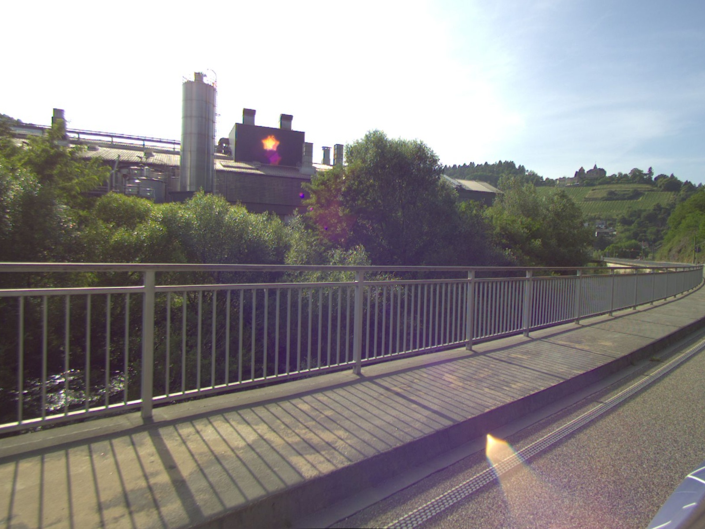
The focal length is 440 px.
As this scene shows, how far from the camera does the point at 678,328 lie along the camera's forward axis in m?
9.15

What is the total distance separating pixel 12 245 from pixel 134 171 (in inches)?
1644

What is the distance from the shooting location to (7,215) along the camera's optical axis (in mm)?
16889

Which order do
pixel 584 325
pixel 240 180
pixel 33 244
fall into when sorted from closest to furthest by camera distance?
pixel 584 325 → pixel 33 244 → pixel 240 180

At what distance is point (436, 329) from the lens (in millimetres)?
26883

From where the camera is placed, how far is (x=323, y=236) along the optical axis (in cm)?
3376

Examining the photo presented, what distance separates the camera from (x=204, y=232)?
78.4 feet

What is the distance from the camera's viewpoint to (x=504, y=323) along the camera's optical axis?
7119 mm

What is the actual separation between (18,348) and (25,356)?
9.33 ft

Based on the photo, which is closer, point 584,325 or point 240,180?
point 584,325

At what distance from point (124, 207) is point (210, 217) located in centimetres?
429

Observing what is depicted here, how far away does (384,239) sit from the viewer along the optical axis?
3242cm

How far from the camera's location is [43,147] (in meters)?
20.7

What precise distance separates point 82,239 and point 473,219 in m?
26.3

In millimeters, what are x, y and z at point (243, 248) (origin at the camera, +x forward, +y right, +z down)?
(23300, -5843, -828)

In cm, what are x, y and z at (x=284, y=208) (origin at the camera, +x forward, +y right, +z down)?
(6745, -1045, -839)

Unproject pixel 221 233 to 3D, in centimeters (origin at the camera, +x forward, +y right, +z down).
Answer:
(2435, -728, -164)

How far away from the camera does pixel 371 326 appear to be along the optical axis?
2473 cm

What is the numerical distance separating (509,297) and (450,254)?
25285 millimetres

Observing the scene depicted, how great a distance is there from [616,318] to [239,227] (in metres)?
18.7

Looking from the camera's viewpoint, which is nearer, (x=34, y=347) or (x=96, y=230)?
(x=96, y=230)

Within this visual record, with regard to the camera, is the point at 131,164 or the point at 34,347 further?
the point at 131,164

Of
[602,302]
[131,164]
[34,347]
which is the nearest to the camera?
[602,302]
